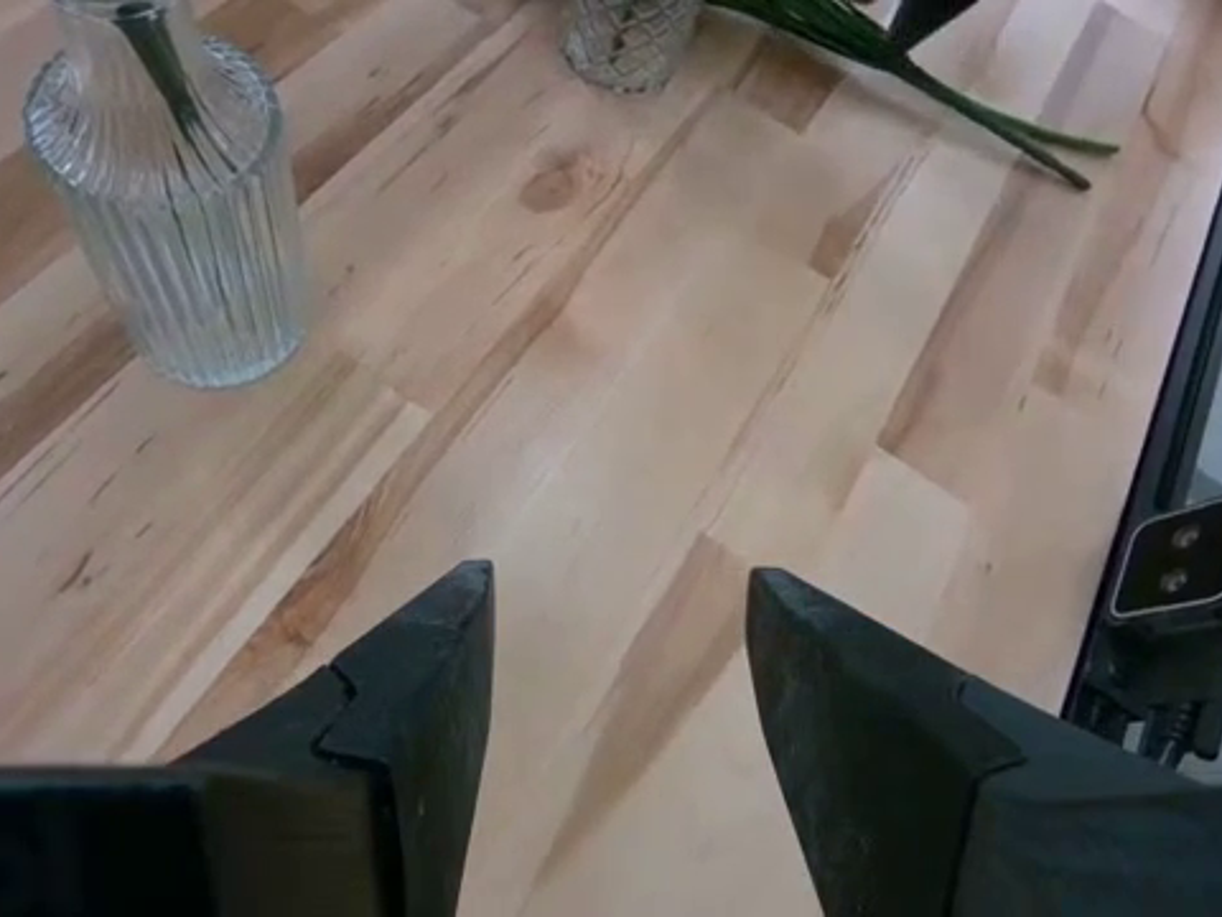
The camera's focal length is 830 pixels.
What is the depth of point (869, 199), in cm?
35.0
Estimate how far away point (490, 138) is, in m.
0.324
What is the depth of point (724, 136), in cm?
34.9
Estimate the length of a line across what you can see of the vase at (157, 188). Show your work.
Physical span: about 5.7 cm
Edge pixels: (78, 230), (281, 124)
Span in the image = sqrt((281 - 78)^2 + (230 - 124)^2) = 229 px
